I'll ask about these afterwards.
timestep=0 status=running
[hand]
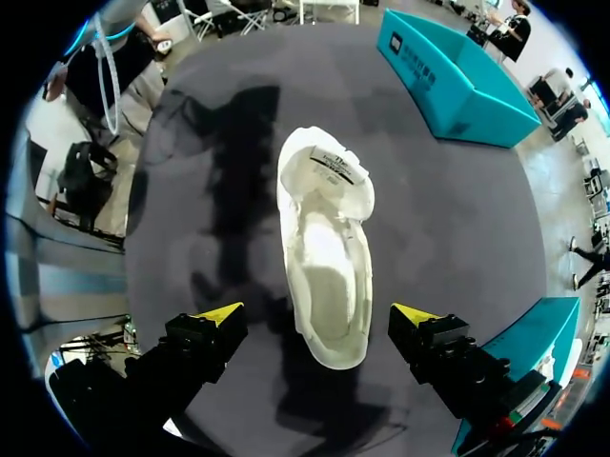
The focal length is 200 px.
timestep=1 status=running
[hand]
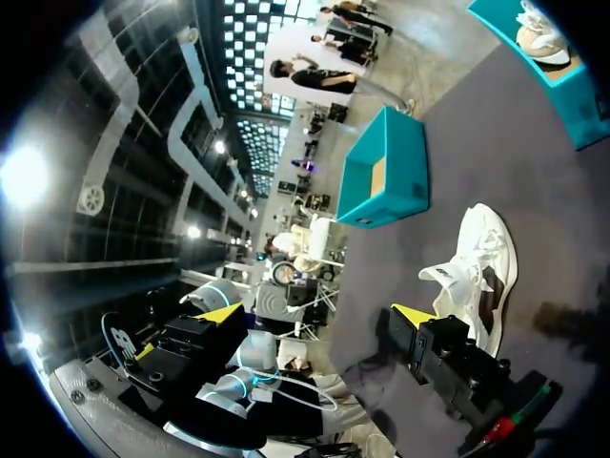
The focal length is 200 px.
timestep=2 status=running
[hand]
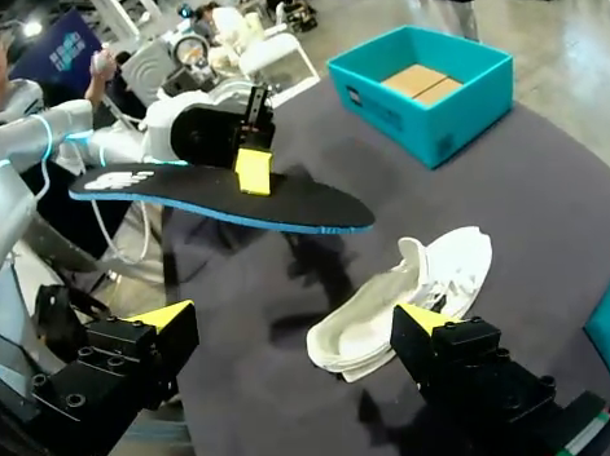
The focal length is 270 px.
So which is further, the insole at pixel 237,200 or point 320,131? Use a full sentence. Of the insole at pixel 237,200 and point 320,131, the one with the larger depth is point 320,131.
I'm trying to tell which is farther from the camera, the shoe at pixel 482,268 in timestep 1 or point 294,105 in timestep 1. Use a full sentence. Of the shoe at pixel 482,268 in timestep 1 and point 294,105 in timestep 1, the more remote from the camera is point 294,105 in timestep 1.
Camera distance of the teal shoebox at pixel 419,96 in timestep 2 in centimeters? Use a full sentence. In camera coordinates, the teal shoebox at pixel 419,96 in timestep 2 has a depth of 59.9 centimetres.
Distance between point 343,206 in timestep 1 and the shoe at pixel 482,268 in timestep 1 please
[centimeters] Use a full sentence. distance from point 343,206 in timestep 1 to the shoe at pixel 482,268 in timestep 1 is roughly 62.3 centimetres
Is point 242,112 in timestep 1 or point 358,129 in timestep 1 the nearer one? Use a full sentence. Weighing point 242,112 in timestep 1 against point 358,129 in timestep 1 for camera distance, the nearer is point 358,129 in timestep 1.
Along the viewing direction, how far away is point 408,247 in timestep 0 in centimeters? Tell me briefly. Point 408,247 in timestep 0 is at a depth of 26.9 centimetres.
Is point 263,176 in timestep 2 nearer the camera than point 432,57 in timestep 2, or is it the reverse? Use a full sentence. Between point 263,176 in timestep 2 and point 432,57 in timestep 2, the one more in the foreground is point 263,176 in timestep 2.
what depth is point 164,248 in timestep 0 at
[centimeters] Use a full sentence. Relative to the camera, point 164,248 in timestep 0 sits at a depth of 26.9 centimetres.
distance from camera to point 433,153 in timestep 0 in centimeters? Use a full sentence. Relative to the camera, point 433,153 in timestep 0 sits at a depth of 29.7 centimetres.
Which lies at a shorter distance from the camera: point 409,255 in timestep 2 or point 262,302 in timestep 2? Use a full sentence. In the comparison between point 409,255 in timestep 2 and point 262,302 in timestep 2, the closer to the camera is point 409,255 in timestep 2.
